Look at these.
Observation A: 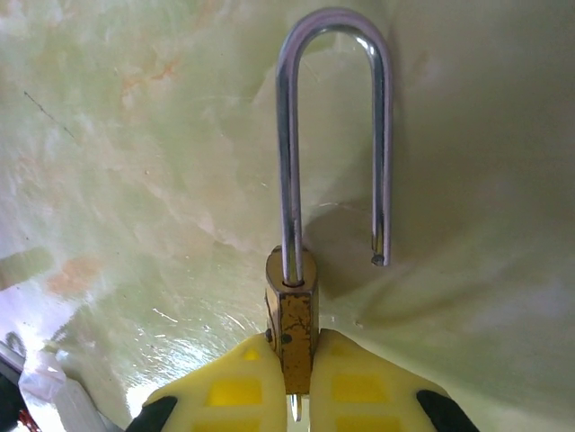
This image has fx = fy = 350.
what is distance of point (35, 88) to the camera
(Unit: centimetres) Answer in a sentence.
It's roughly 15.3 centimeters from the lens.

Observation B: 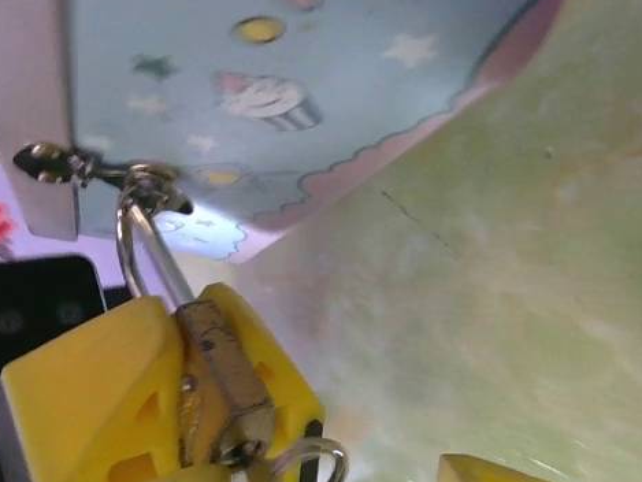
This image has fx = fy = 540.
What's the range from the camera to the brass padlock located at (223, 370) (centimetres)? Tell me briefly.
Roughly 8.7 centimeters from the viewpoint.

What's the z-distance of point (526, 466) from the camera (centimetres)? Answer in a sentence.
The depth is 15.0 centimeters.

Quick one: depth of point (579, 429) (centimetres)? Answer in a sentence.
I'd estimate 13.0 centimeters.

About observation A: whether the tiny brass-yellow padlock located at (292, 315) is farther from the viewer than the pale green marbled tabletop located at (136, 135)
No

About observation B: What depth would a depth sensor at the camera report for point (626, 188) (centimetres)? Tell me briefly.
Looks like 11.0 centimeters.

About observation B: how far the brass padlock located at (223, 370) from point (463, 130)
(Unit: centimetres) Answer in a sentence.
It's about 9.9 centimeters.

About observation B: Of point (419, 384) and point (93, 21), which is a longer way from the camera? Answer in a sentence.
Point (419, 384) is the more distant one.

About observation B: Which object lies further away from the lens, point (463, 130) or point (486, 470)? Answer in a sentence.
Point (463, 130) sits farther back.

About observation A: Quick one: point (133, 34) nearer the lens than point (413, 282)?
No

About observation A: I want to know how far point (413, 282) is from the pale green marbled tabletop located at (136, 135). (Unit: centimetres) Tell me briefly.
About 10.4 centimeters, straight-line.

